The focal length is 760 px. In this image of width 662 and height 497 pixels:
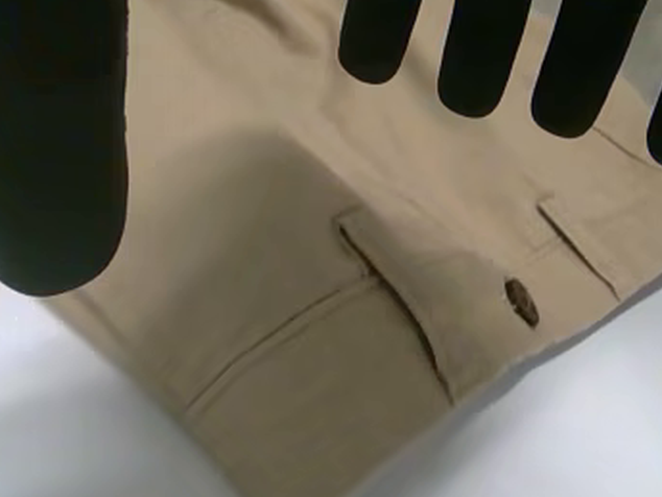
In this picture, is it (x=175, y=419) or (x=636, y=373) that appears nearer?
(x=175, y=419)

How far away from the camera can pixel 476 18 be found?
14.8 centimetres

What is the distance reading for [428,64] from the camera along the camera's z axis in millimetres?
351

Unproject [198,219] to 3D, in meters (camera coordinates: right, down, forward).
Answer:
(-0.038, -0.008, 0.224)

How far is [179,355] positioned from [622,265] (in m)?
0.216

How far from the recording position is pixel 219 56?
29.5 cm

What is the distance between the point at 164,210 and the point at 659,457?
201 mm

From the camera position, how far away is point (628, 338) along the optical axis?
334 millimetres

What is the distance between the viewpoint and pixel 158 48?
28.0 cm

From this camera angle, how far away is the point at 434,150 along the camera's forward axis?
322mm

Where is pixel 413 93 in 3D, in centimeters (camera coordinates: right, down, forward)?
(3.8, -7.0, 34.0)

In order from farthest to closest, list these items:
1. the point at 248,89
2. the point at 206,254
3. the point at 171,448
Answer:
the point at 248,89 → the point at 206,254 → the point at 171,448

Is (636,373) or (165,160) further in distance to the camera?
(636,373)

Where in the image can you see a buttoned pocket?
[522, 302]

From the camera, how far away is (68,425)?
0.563 ft

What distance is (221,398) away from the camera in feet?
0.627

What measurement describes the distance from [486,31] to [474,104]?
1.7 cm

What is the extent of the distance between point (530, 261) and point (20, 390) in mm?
199
